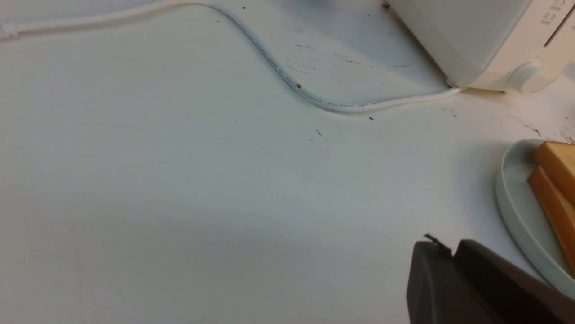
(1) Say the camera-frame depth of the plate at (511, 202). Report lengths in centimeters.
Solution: 30.0 centimeters
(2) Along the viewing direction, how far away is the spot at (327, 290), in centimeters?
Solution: 22.4 centimeters
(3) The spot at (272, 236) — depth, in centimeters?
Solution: 23.6 centimeters
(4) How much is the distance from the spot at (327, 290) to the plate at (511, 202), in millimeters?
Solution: 167 millimeters
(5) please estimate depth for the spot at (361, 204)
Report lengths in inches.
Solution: 10.9 inches
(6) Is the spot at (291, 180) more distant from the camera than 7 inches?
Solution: yes
